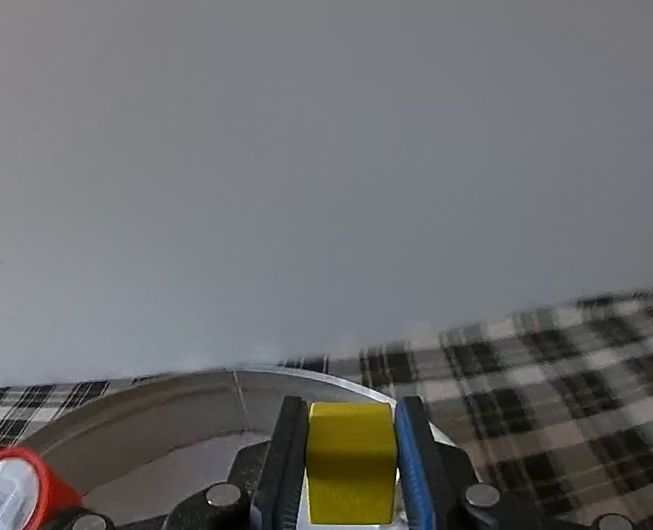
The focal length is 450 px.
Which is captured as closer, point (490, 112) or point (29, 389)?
point (490, 112)

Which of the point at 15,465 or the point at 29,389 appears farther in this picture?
the point at 29,389

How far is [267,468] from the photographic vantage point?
0.086 m

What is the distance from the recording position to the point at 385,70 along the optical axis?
0.987ft

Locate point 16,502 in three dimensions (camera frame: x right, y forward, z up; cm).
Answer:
(-11.3, 11.4, -8.2)

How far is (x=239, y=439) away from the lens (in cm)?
26.7

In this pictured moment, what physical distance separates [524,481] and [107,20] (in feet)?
1.407

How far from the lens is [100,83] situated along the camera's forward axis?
29.9cm

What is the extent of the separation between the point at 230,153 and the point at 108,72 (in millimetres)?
123

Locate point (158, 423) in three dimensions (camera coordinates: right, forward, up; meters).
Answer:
(-0.108, 0.256, -0.098)

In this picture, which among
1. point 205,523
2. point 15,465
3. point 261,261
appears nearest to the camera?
point 205,523

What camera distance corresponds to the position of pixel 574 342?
32.8 cm

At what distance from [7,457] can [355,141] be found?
0.291 metres

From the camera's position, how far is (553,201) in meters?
0.337

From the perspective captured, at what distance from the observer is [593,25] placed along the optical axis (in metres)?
0.280

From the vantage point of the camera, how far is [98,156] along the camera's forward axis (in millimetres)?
319

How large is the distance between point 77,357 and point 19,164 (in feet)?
0.624
